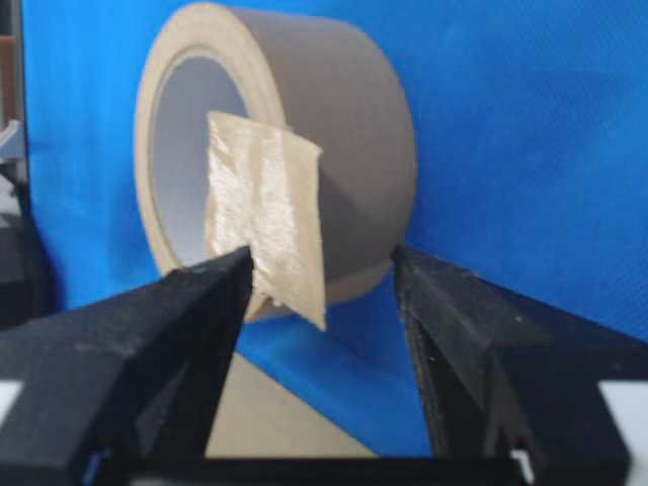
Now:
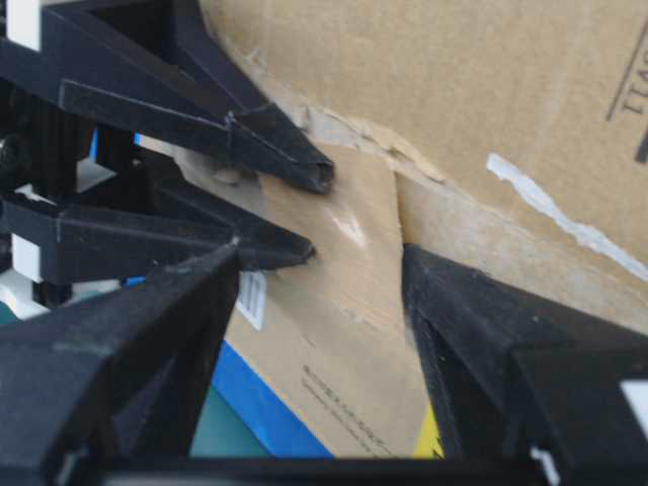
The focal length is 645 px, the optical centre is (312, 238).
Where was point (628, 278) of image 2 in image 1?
out of view
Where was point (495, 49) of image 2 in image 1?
out of view
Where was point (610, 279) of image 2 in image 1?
out of view
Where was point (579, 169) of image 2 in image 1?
out of view
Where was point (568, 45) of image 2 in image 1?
out of view
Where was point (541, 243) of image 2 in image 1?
out of view
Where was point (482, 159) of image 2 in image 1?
out of view
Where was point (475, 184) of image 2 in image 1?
out of view
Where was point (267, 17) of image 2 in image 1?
out of view
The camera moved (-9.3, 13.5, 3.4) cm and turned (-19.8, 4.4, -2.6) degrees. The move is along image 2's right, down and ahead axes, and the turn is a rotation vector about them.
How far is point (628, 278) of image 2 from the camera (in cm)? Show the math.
In image 1: out of view, so can't triangulate
Depth by eye: about 12.4 cm
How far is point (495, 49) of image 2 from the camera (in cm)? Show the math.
In image 1: out of view, so can't triangulate
Depth by eye: about 13.6 cm
